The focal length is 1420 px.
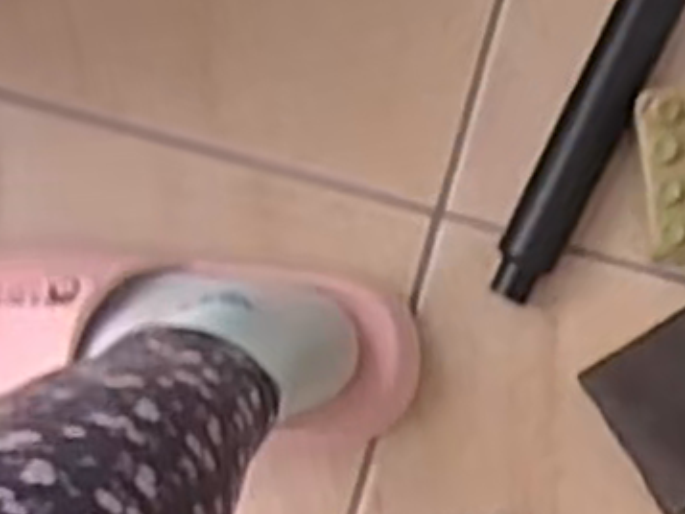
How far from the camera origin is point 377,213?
2.450ft

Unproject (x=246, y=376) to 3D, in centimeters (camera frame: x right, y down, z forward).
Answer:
(-3.8, 4.9, 58.0)

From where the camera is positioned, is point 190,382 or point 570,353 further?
point 570,353

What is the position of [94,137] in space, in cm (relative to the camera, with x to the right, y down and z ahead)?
(-13.0, -6.3, 77.5)

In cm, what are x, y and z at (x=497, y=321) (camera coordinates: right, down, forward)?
(8.0, 3.3, 72.7)

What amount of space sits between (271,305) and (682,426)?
20.4 cm

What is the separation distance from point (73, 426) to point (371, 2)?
1.204ft

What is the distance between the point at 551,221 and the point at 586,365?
0.076 m

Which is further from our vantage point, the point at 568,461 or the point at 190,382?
the point at 568,461

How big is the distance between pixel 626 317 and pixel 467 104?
0.456ft

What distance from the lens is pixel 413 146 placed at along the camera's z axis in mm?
748

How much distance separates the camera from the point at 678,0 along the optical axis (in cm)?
71.4

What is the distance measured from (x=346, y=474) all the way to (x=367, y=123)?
184 millimetres

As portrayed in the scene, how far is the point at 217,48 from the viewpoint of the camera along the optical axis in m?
0.767

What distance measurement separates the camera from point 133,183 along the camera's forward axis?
30.45 inches

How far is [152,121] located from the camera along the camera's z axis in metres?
0.771

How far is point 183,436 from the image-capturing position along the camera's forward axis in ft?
1.610

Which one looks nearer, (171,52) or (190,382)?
(190,382)

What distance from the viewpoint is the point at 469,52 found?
748mm

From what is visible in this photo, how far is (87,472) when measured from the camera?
17.14 inches

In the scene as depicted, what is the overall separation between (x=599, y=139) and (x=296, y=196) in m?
0.162
